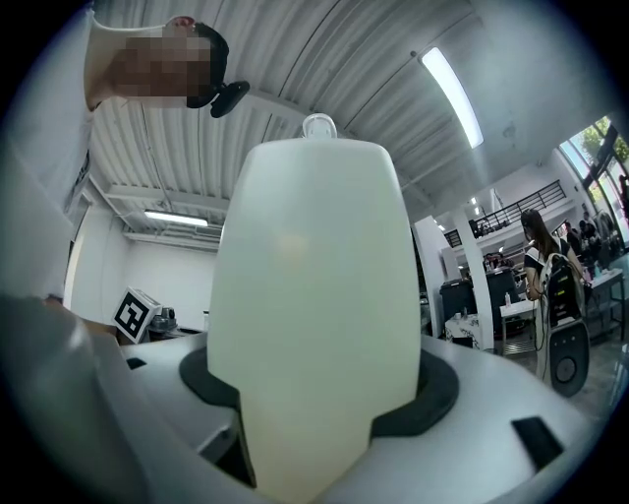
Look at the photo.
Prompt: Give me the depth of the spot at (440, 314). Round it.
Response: It's roughly 219 centimetres from the lens.

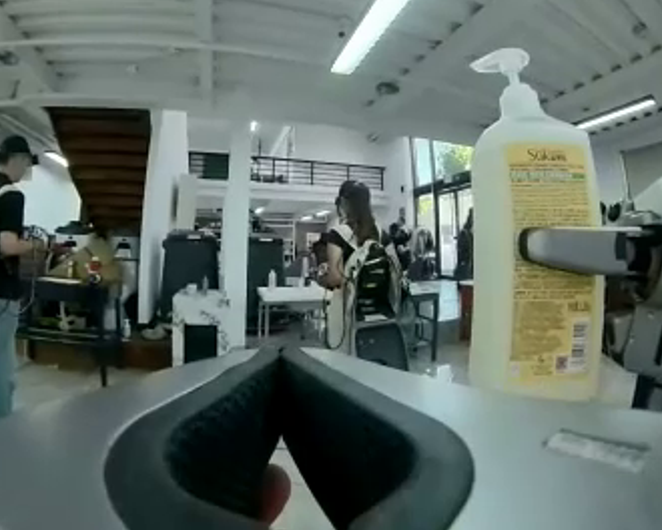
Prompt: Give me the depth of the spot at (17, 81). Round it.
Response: It's roughly 172 centimetres from the lens.

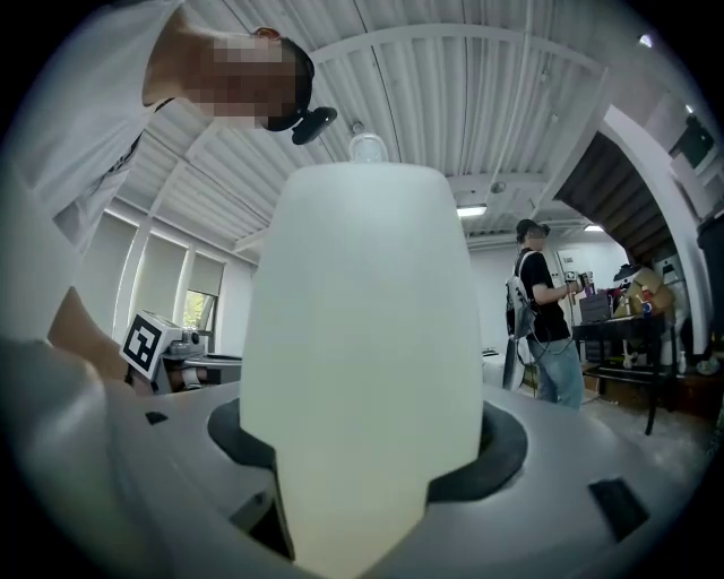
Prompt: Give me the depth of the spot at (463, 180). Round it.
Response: It's roughly 174 centimetres from the lens.

